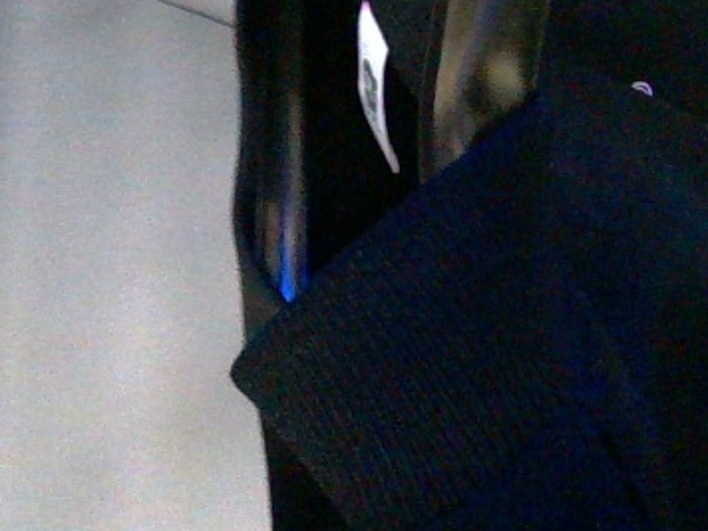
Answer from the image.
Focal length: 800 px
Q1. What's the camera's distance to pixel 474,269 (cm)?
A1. Pixel 474,269 has a depth from the camera of 6.5 centimetres.

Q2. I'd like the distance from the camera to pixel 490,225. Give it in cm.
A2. The scene depth at pixel 490,225 is 6.6 centimetres.

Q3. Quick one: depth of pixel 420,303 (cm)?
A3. Pixel 420,303 appears at a camera distance of 6.4 centimetres.

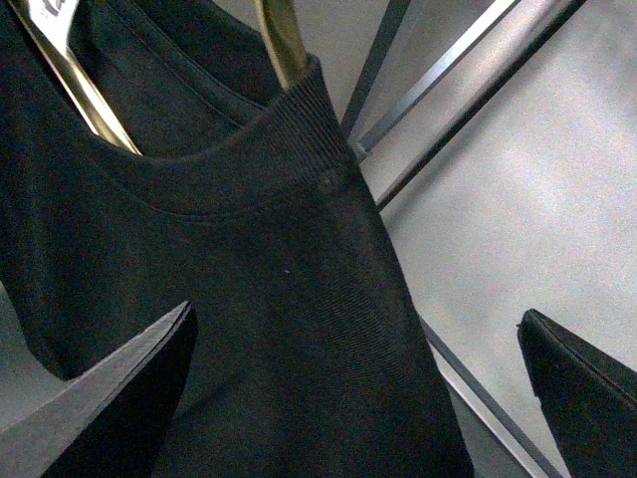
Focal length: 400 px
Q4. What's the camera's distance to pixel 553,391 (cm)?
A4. Pixel 553,391 has a depth from the camera of 8.8 centimetres.

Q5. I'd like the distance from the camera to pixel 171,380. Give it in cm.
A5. The scene depth at pixel 171,380 is 8.5 centimetres.

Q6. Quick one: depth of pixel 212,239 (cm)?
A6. Pixel 212,239 appears at a camera distance of 13.2 centimetres.

